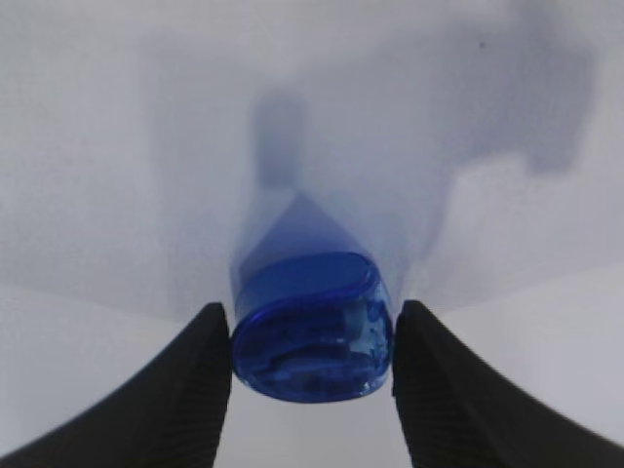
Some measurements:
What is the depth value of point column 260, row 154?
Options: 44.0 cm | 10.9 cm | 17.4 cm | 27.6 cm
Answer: 10.9 cm
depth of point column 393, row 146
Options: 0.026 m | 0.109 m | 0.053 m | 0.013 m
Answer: 0.109 m
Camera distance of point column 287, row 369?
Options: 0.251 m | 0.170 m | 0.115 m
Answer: 0.115 m
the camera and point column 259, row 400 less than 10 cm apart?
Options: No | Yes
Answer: No
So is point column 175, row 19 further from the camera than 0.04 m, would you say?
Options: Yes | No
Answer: Yes
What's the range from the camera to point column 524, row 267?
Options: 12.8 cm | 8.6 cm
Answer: 12.8 cm
